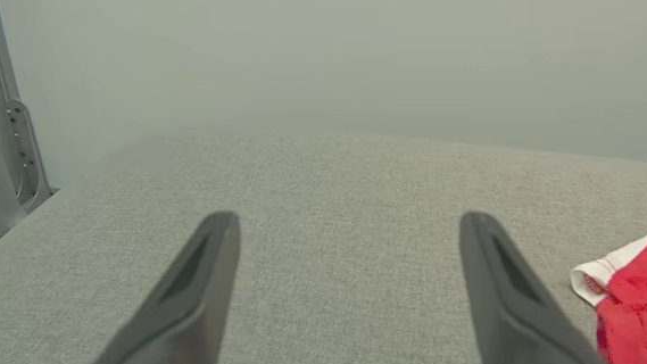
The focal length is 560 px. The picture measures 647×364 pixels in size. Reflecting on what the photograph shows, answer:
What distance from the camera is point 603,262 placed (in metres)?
0.30

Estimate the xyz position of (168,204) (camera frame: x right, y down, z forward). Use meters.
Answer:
(-0.109, 0.015, 0.388)

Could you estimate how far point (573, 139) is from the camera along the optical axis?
76.6 centimetres

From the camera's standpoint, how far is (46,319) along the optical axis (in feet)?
0.95

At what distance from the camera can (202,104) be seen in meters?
0.83

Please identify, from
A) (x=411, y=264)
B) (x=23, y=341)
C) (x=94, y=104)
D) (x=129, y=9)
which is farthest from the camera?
(x=94, y=104)

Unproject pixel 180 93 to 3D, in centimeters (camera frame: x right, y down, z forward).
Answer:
(-21.4, -13.2, 83.1)

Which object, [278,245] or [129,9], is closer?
[278,245]

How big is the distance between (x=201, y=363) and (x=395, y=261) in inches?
9.84

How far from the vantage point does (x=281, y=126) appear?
831 millimetres

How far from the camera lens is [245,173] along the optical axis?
424 mm

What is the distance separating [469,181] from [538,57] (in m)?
0.39

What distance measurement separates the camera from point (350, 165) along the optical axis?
0.44 metres

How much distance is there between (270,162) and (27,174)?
623mm

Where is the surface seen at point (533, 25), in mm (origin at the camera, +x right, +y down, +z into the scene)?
(267, -199, 708)

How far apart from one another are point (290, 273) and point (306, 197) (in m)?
0.09

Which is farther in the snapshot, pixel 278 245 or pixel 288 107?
pixel 288 107

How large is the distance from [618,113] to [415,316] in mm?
596

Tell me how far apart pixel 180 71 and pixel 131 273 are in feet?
1.79

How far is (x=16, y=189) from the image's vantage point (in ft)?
2.79

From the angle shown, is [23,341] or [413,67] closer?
[23,341]

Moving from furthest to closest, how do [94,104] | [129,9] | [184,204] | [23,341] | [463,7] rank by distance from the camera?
[94,104], [129,9], [463,7], [184,204], [23,341]

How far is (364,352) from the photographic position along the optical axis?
264 mm
